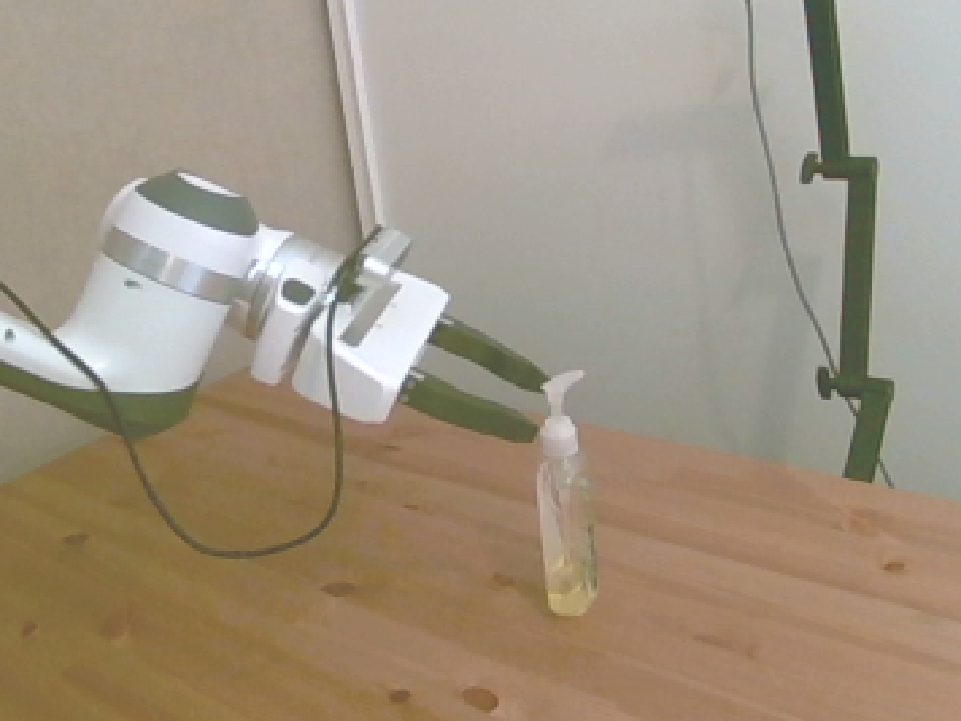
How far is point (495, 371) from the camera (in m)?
0.846
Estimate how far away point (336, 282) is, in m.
0.800
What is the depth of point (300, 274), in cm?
77.7
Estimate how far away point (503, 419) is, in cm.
75.6
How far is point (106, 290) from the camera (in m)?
0.702
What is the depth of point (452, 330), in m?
0.844
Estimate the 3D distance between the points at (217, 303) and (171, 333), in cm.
3.7
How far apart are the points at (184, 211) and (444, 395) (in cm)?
21.8
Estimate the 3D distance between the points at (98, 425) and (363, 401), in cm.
17.3
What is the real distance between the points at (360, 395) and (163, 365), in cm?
13.1
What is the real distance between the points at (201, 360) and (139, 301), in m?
0.064
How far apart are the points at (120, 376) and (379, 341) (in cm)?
18.0
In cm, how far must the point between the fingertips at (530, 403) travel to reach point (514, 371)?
4.5
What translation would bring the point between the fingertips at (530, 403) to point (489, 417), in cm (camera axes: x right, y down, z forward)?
-3.3, 0.2, -4.7
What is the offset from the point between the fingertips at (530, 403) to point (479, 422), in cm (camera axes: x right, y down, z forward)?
-4.0, 0.7, -4.5
